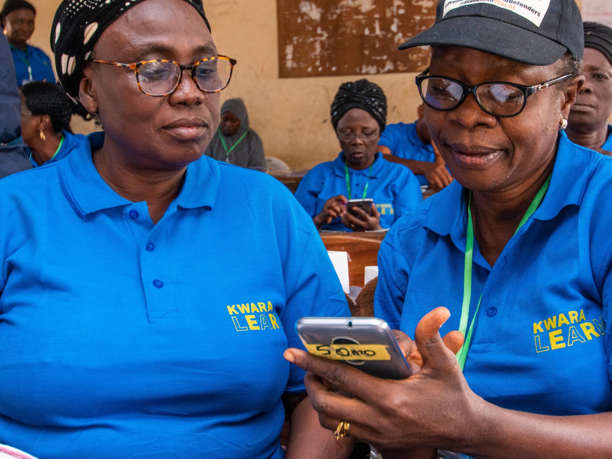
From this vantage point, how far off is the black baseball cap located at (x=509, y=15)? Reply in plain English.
32.3 inches or so.
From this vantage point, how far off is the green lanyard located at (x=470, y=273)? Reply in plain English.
35.2 inches or so.
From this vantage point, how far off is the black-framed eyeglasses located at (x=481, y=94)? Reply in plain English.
32.8 inches or so.
